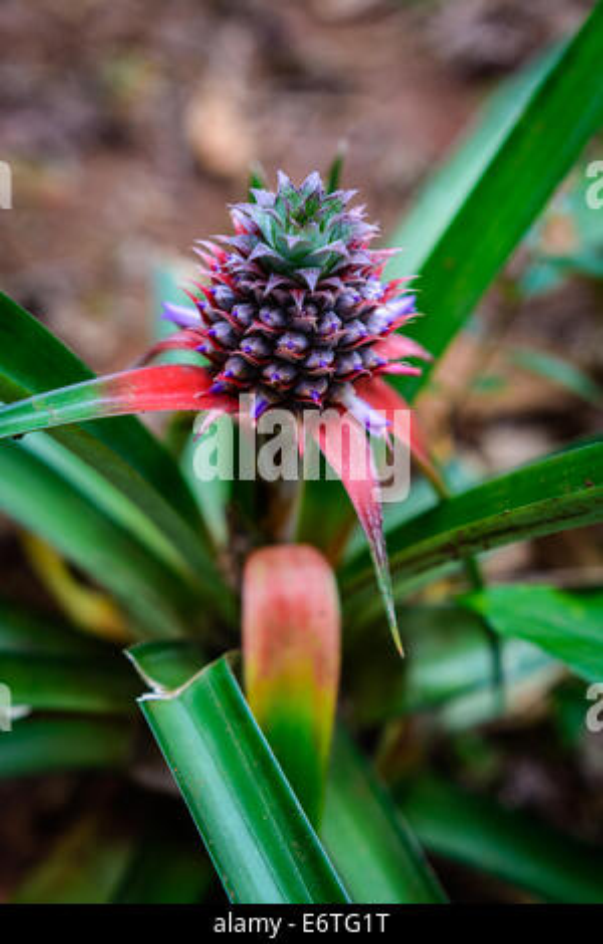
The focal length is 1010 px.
the green leaf at (238, 792) width (real): 33 mm
the green leaf at (238, 792) distance from lens: 341 mm
